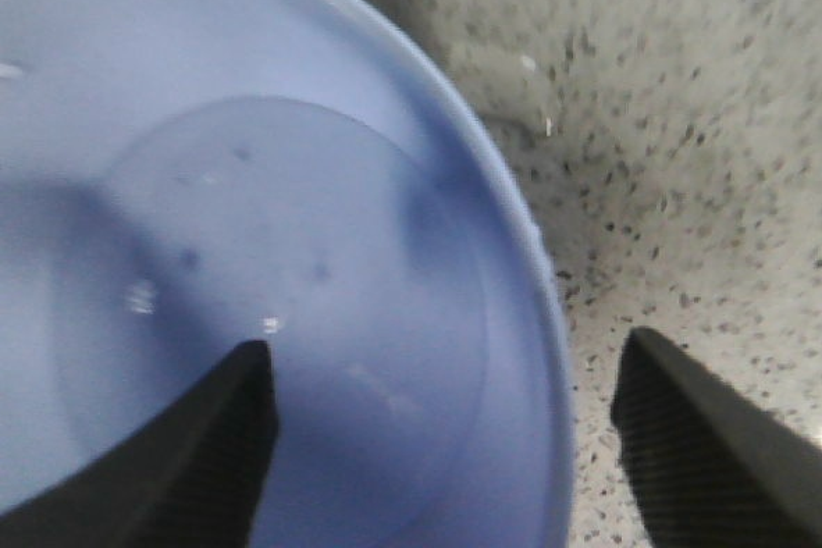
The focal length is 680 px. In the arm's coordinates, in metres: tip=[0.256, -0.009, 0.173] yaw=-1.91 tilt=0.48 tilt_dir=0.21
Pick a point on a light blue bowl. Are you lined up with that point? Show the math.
Light blue bowl: pixel (239, 162)
Where the gripper would land: (492, 350)
Error right in the picture ≈ -0.061 m
Error up in the picture ≈ 0.044 m
Picture right, in the arm's axes = (cos(yaw), sin(yaw)) = (cos(-1.91), sin(-1.91)) = (-0.333, -0.943)
Picture up, in the arm's axes = (-sin(yaw), cos(yaw)) = (0.943, -0.333)
Move = error right × picture right + error up × picture up = -0.061 × (-0.333, -0.943) + 0.044 × (0.943, -0.333) = (0.062, 0.043) m
Target = tip + move = (0.256, -0.009) + (0.062, 0.043) = (0.318, 0.034) m
Distance to move = √(0.062² + 0.043²) = 0.075 m
Lined up (within 0.02 m)? 0.075 ≥ 0.02, so no
